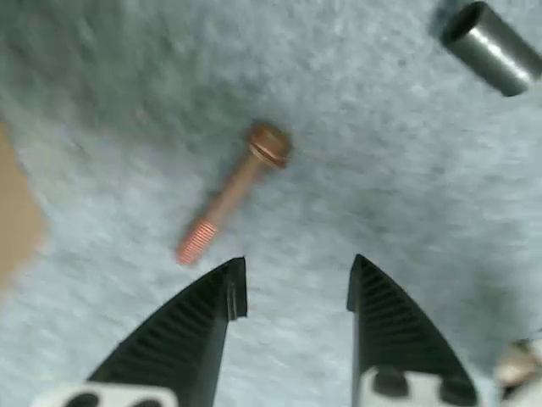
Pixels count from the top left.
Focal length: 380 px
Question: Which lies at the greater depth: the loose black sleeve @ (491, 47) or the copper bolt @ (233, 191)?
Answer: copper bolt

Question: Which one is more distant from the lens: pixel (330, 309) or pixel (251, 86)?
Answer: pixel (330, 309)

Question: Depth reading at pixel (248, 136) in mm? A rough figure will do.
Answer: 158

Question: Looking at this photo, what's the depth of pixel (285, 61) in mm? A rough figure will do.
Answer: 147

